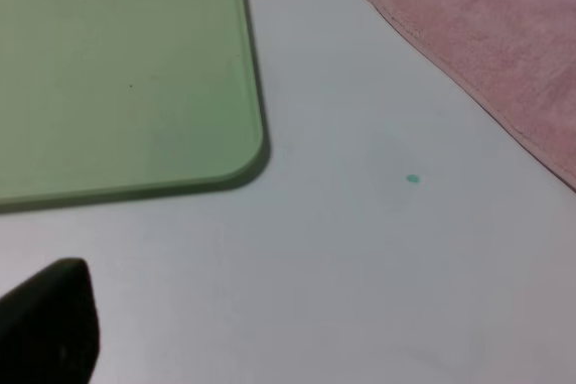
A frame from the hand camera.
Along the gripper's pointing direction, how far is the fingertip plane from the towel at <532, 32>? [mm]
353mm

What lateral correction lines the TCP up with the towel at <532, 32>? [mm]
153mm right

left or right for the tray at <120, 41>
Left

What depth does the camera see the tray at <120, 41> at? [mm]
431mm

